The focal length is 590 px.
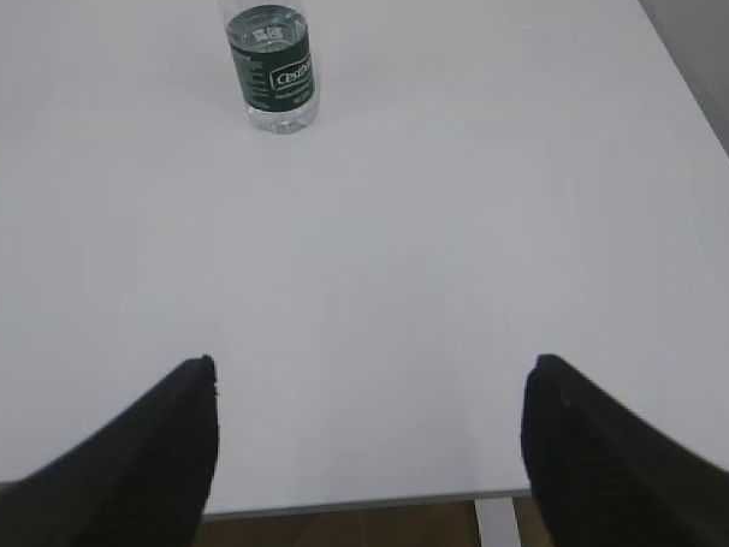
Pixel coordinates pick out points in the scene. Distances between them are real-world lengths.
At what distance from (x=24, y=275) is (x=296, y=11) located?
262 millimetres

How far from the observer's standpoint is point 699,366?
0.34 metres

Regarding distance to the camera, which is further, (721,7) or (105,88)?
(721,7)

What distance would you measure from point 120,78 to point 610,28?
0.44 metres

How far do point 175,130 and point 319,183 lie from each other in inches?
5.44

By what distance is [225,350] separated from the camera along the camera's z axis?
1.208 feet

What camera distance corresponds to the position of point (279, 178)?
0.45 meters

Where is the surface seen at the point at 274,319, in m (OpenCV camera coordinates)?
(-0.057, 0.029, 0.379)

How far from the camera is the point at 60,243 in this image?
0.42 meters

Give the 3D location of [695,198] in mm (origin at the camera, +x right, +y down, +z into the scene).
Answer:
(230, -52, 408)

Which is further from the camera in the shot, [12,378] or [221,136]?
[221,136]

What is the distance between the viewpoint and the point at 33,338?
1.255 feet

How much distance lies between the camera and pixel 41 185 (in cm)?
45.8

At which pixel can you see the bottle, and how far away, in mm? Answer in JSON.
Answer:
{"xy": [271, 59], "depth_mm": 414}

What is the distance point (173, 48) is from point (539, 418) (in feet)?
1.76

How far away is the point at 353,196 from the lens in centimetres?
43.2

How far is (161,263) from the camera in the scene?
409mm

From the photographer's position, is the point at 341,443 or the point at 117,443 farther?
the point at 341,443
